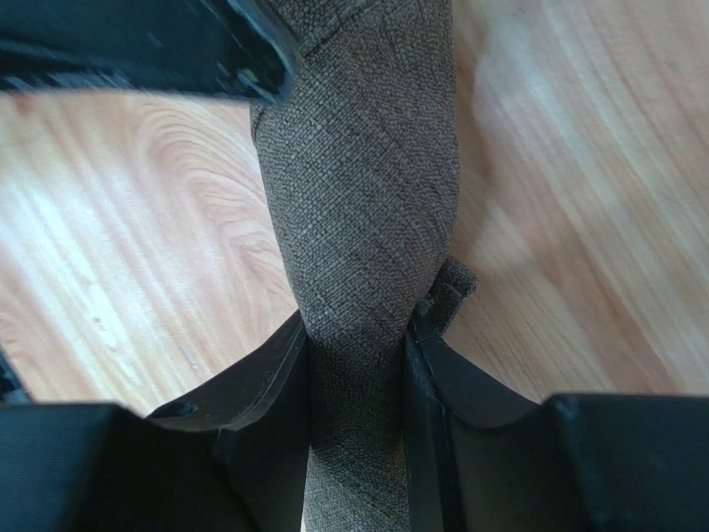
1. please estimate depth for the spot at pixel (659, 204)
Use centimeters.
12.0
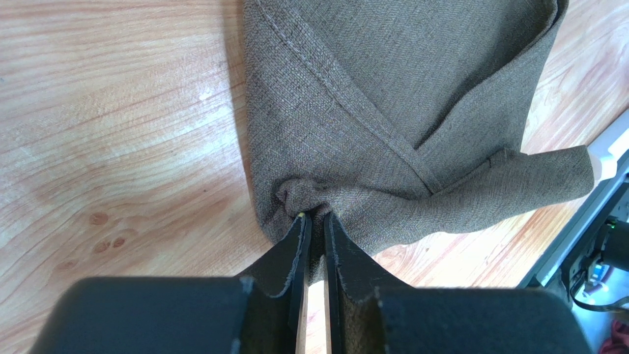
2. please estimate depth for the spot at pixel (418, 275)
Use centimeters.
22.8
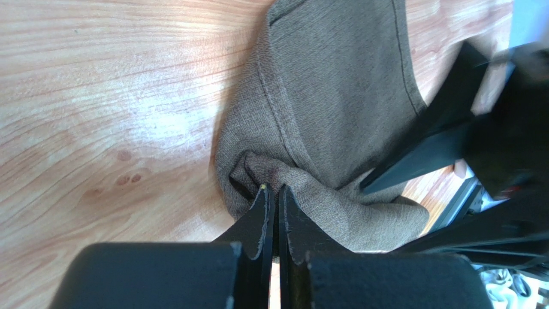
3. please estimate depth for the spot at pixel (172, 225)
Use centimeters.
13.8
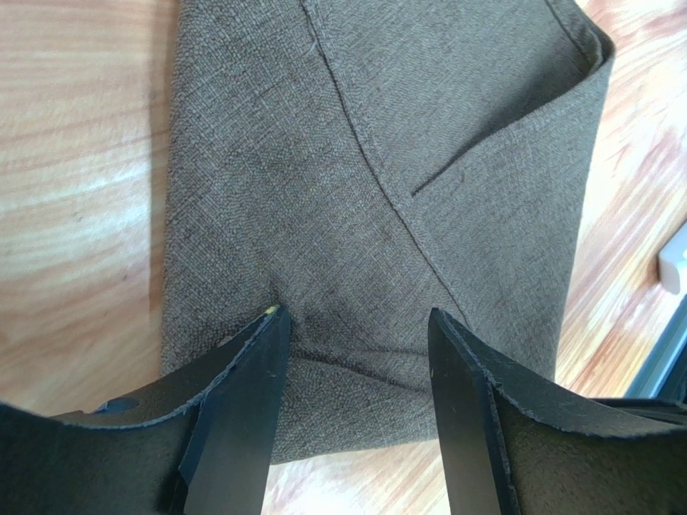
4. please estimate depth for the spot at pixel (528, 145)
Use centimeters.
22.6
